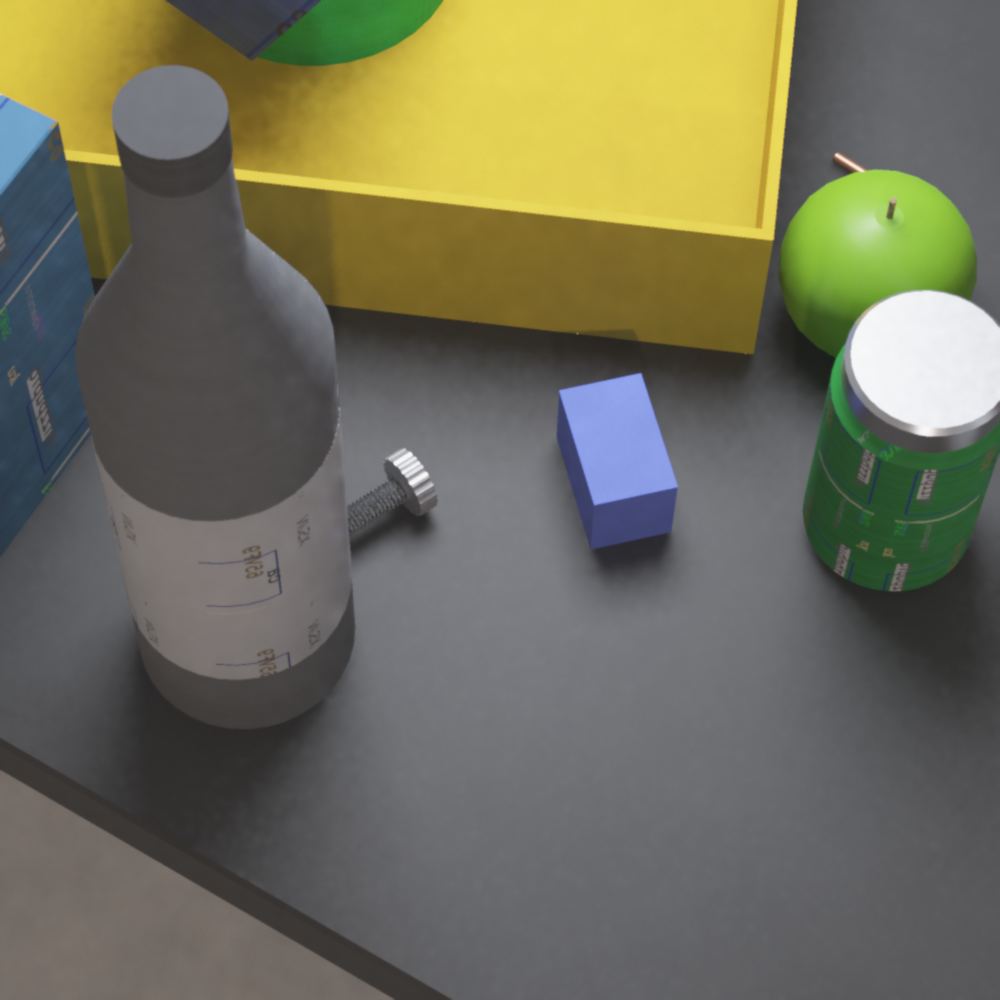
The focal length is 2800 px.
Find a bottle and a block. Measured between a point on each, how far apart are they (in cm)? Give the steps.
Bottle: pixel (216, 427), depth ≈ 79.6 cm
Block: pixel (616, 461), depth ≈ 98.1 cm
Difference across the image ≈ 12.2 cm
Depth difference = 98.1 − 79.6 = 18.5 cm
Total distance = √(difference across the image² + depth difference²) = √(12.2² + 18.5²) = 22.2 cm
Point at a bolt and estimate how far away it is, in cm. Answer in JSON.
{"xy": [395, 491], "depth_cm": 99.5}
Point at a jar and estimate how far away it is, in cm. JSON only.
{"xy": [906, 441], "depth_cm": 90.4}
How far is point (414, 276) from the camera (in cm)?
102.6
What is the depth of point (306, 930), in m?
0.94
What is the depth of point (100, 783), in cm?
95.5
